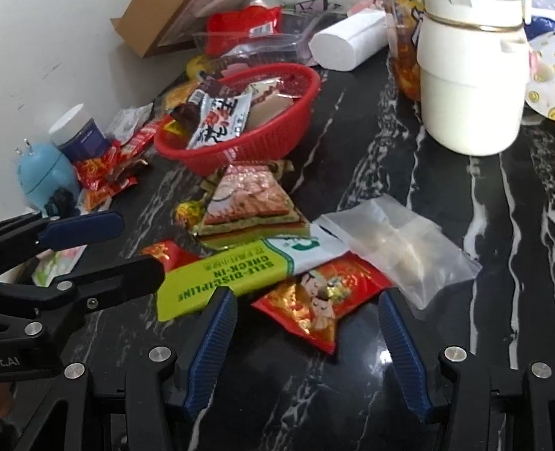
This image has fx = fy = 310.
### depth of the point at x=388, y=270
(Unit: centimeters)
roughly 15.9 cm

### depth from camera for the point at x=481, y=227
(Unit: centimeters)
roughly 18.7 cm

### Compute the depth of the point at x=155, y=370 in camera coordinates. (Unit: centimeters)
roughly 7.3 cm

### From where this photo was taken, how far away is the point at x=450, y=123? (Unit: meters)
roughly 0.214 m

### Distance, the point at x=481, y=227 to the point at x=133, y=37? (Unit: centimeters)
roughly 55.9 cm

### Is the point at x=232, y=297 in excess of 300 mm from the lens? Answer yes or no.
no

